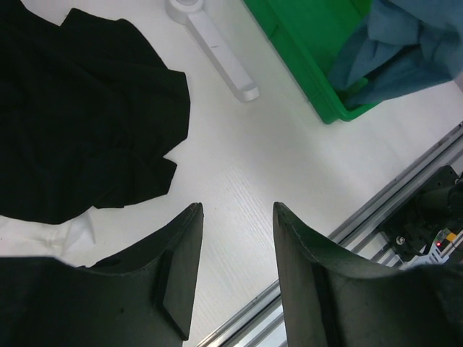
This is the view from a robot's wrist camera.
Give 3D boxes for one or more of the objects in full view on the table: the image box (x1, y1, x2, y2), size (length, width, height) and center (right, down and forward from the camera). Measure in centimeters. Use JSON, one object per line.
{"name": "white plastic handle", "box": [186, 11, 260, 102], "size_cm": [16.0, 3.5, 2.5], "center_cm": [-1.5, -17.4, 42.8]}

